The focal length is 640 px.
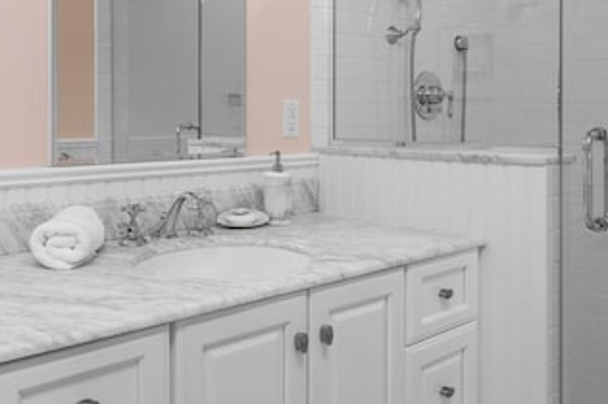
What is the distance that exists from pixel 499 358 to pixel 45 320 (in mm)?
1256

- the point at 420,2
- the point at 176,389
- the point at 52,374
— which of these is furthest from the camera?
the point at 420,2

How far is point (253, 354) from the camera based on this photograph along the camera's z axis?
4.16ft

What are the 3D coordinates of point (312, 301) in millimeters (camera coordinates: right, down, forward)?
(11, 201, 1370)

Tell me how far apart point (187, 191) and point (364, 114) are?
0.75 m

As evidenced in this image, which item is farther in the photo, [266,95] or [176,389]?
[266,95]

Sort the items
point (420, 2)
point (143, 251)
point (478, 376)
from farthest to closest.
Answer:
1. point (420, 2)
2. point (478, 376)
3. point (143, 251)

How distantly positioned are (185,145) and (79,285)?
0.71 m

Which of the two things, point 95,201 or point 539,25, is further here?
point 539,25

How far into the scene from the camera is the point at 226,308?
47.6 inches

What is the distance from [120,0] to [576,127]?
4.25ft

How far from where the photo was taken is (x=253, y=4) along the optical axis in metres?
2.01

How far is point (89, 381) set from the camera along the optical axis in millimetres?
1018

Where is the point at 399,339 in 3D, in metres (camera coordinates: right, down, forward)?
(0.21, 0.31, 1.59)

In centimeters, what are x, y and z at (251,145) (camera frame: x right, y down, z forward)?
(-18, -18, 205)

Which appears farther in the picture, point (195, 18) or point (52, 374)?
point (195, 18)

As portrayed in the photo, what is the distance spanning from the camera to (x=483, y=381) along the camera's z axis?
1874mm

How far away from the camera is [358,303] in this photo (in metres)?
1.48

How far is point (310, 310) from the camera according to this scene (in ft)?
4.49

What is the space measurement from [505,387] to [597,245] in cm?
48

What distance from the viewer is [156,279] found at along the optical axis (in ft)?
4.25

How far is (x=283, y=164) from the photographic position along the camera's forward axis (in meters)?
2.12

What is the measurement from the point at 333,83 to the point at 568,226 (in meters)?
0.89
